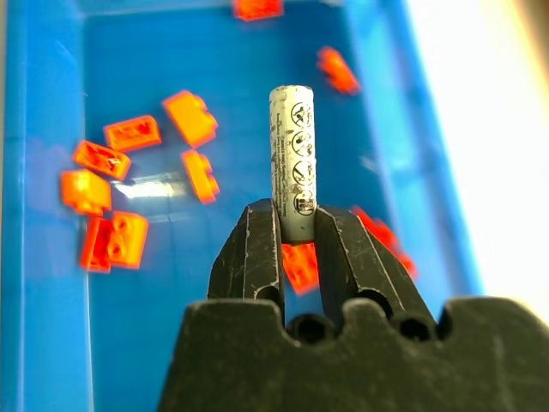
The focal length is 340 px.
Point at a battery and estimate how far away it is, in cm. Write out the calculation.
Pixel: (290, 102)
Edge pixels: (290, 86), (295, 244)
Apparent size = sqrt((295 - 290)^2 + (244 - 86)^2) = 158 px
Physical size ≈ 4.9 cm
Distance = focal length * physical size / apparent size = 340 * 4.9 / 158 = 10.5 cm
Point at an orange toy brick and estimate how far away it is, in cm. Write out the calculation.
Pixel: (135, 133)
Edge pixels: (106, 141), (157, 127)
Apparent size = sqrt((157 - 106)^2 + (141 - 127)^2) = 53 px
Physical size ≈ 3.3 cm
Distance = focal length * physical size / apparent size = 340 * 3.3 / 53 = 21.2 cm
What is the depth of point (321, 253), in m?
0.10
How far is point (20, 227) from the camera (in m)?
0.15
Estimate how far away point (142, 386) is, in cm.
19.5
